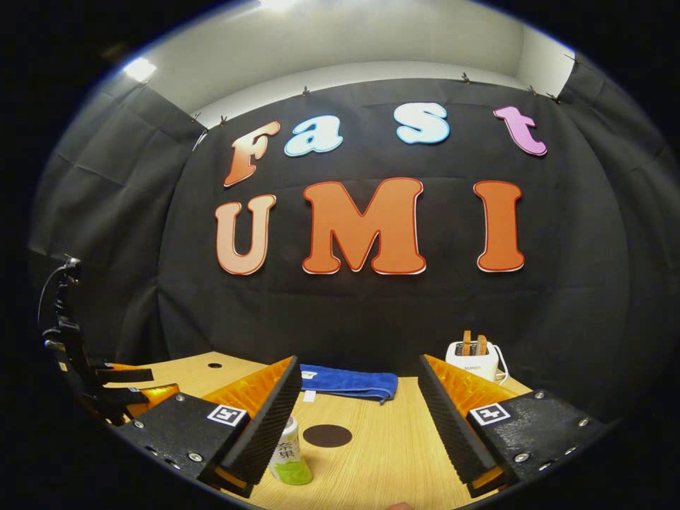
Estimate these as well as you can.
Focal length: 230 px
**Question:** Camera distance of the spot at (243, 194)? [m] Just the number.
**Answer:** 0.763

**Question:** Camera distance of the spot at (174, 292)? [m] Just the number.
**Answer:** 0.750

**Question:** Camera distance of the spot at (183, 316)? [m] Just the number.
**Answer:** 0.729

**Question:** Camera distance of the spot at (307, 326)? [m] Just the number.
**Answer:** 0.638

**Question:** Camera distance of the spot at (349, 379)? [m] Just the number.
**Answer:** 0.536

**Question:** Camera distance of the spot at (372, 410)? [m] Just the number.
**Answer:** 0.392

